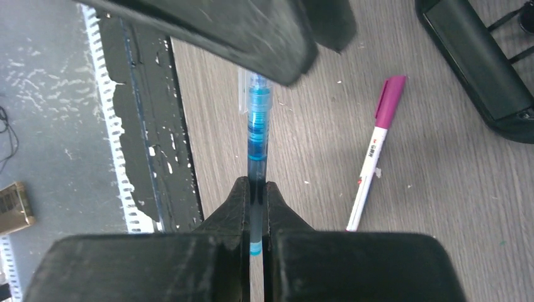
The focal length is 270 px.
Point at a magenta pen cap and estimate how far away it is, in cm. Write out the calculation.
Position in the image: (393, 84)
Opposite edges: (379, 126), (397, 75)
Apparent size = sqrt((397 - 379)**2 + (126 - 75)**2) = 54 px
True size ~ 4.1 cm
Depth = focal length * true size / apparent size = 270 * 4.1 / 54 = 20.5 cm
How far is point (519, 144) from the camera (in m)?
0.19
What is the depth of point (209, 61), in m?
0.29
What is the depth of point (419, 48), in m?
0.21
